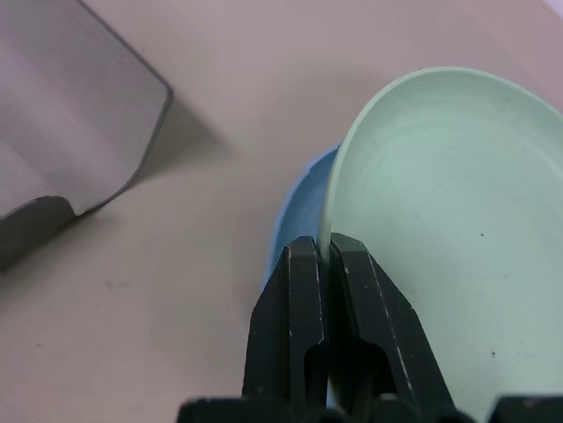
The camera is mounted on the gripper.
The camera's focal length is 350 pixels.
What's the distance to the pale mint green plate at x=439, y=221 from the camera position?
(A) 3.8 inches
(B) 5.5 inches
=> B
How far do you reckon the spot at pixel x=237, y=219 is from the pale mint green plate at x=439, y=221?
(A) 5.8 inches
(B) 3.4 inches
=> B
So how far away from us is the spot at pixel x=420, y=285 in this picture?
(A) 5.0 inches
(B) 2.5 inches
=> A
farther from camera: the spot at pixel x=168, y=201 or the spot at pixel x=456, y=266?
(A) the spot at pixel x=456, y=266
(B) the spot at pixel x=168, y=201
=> B
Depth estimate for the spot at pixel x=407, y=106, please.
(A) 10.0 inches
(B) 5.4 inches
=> B
